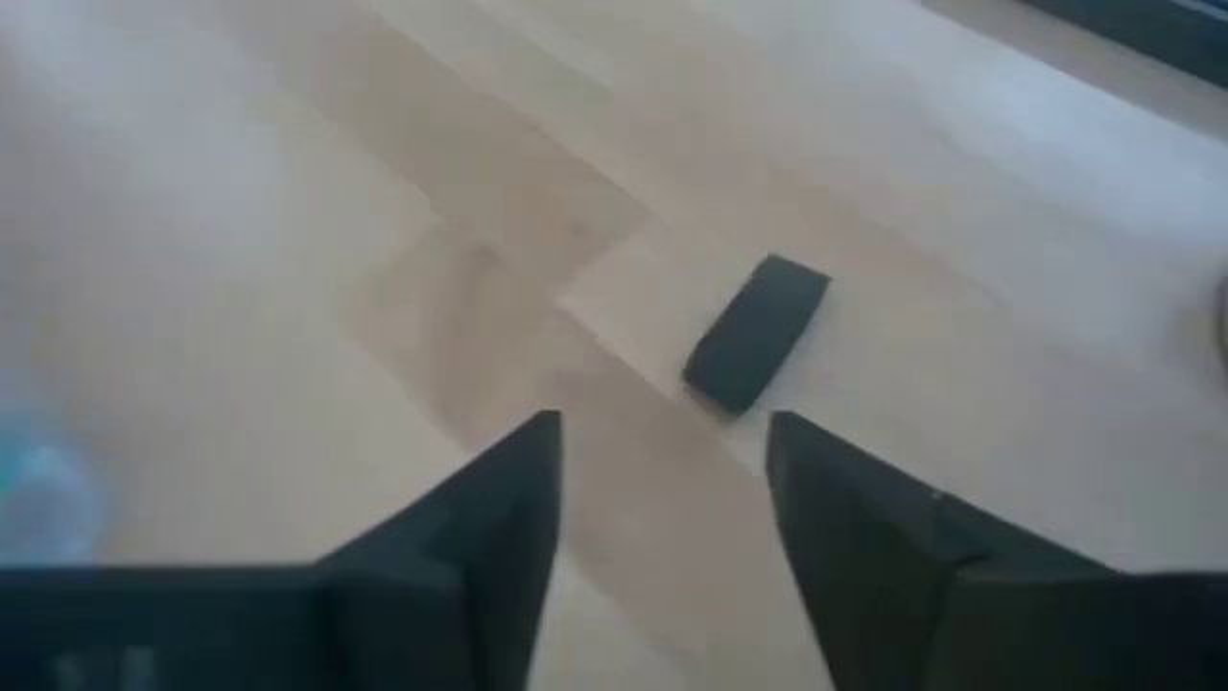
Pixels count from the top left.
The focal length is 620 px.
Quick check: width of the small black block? I'd put it at 20 mm.
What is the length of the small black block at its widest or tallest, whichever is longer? About 45 mm.
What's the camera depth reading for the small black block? Somewhere near 165 mm.
